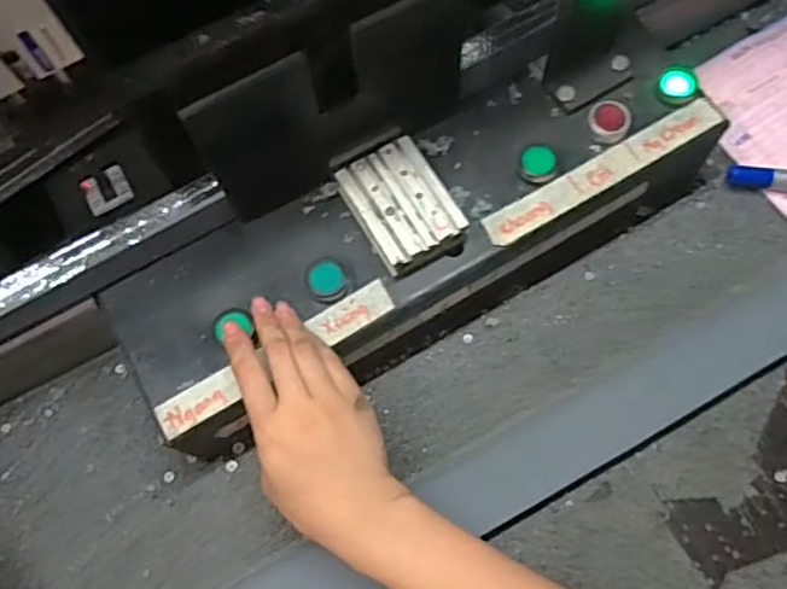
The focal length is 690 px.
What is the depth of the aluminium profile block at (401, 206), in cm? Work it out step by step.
Edges: (382, 139), (454, 251)
Real size ≈ 9.0 cm
Apparent size = sqrt((454 - 382)^2 + (251 - 139)^2) = 133 px
Depth = focal length * real size / apparent size = 690 * 9.0 / 133 = 46.7 cm
